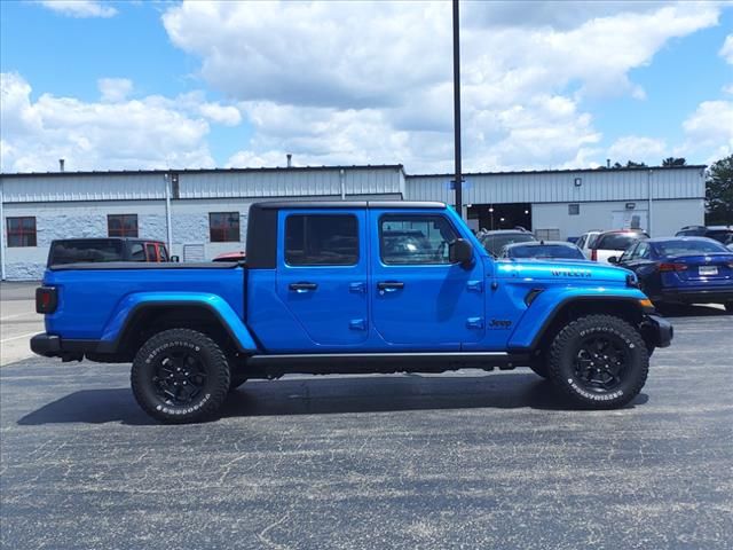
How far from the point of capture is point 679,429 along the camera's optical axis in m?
5.55

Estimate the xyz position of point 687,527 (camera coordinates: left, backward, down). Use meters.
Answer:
(-1.74, -3.72, 1.37)

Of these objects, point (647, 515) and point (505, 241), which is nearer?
point (647, 515)

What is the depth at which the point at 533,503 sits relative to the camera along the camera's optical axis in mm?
4094

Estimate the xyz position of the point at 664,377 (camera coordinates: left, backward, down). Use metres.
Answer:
(-3.31, -7.60, 1.14)

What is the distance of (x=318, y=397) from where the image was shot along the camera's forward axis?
280 inches

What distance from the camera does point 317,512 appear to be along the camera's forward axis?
4055mm

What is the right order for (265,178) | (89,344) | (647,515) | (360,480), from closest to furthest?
(647,515), (360,480), (89,344), (265,178)

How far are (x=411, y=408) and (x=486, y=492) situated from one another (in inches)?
86.8

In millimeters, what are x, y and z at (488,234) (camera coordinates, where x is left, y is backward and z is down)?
(-2969, -16688, -990)

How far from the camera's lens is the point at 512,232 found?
655 inches

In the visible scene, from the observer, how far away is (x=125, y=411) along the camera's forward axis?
673 cm

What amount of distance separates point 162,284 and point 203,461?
5.57 ft

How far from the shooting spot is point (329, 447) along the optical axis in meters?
5.33

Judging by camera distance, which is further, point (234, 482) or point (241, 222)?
point (241, 222)

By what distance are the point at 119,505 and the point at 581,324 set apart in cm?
403

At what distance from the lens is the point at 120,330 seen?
595 cm

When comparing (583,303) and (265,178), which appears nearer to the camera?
(583,303)

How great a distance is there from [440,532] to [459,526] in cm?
13

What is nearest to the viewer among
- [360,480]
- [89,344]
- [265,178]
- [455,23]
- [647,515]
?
[647,515]

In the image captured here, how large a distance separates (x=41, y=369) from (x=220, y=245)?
2448 centimetres

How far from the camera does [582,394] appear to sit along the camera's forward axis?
20.1 ft

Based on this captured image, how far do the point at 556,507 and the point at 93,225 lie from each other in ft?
111
